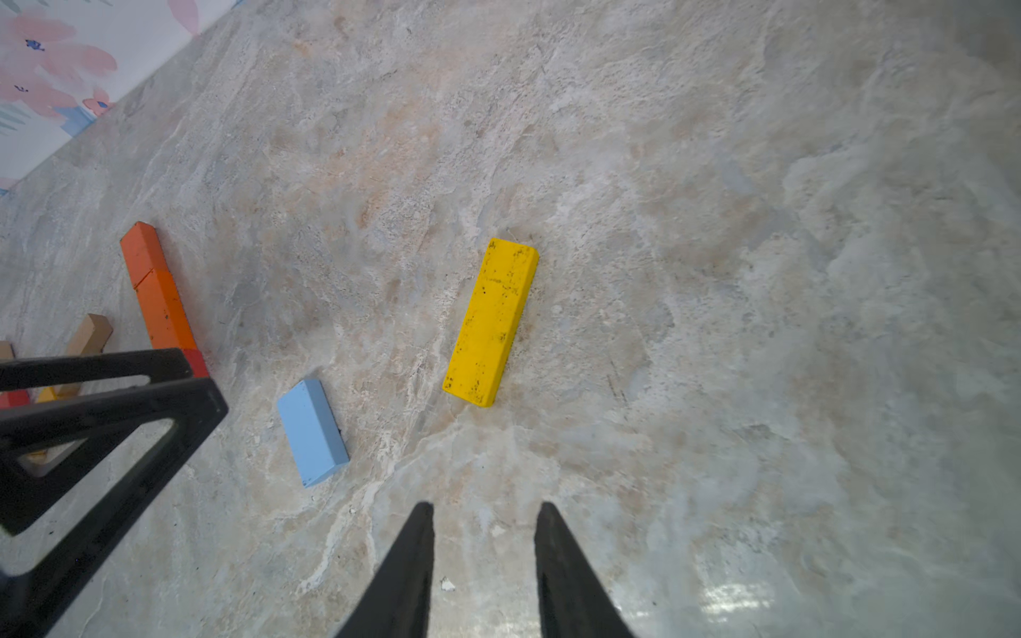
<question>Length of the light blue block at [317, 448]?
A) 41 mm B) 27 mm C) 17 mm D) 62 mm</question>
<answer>D</answer>
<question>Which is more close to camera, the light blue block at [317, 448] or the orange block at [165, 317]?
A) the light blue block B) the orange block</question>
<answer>A</answer>
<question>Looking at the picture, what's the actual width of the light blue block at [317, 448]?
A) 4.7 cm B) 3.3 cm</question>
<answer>B</answer>
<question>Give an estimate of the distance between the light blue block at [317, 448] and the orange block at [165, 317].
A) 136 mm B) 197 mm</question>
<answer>B</answer>
